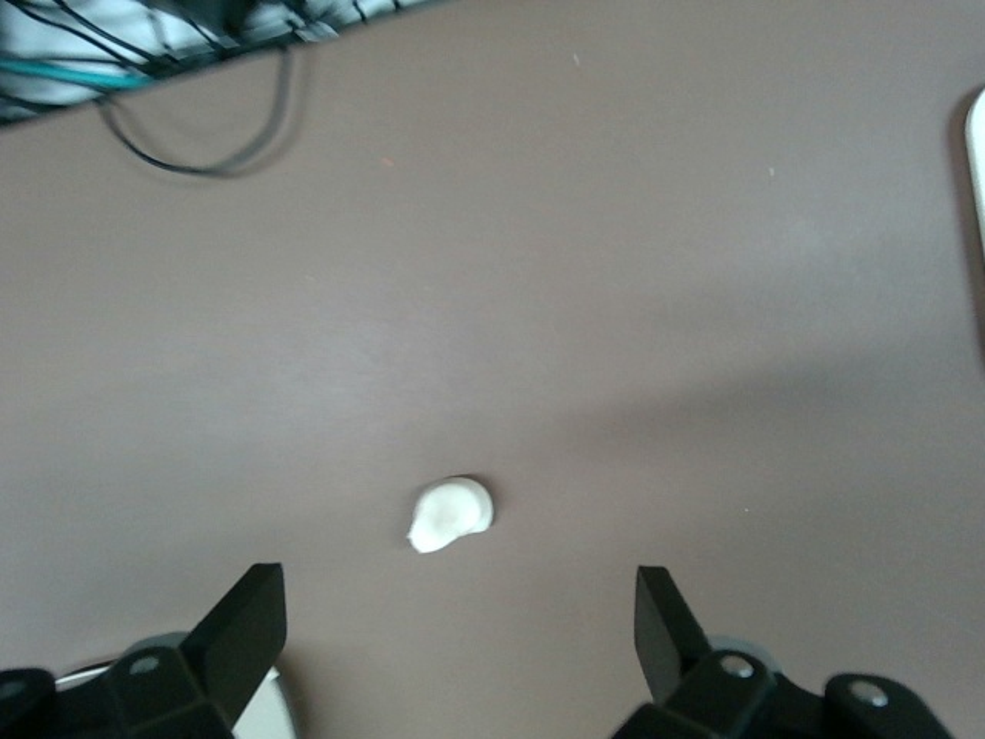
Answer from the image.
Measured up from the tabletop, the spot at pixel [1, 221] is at 0 centimetres.
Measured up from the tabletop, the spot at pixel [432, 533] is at 4 centimetres.
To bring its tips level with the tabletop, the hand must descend 28 centimetres.
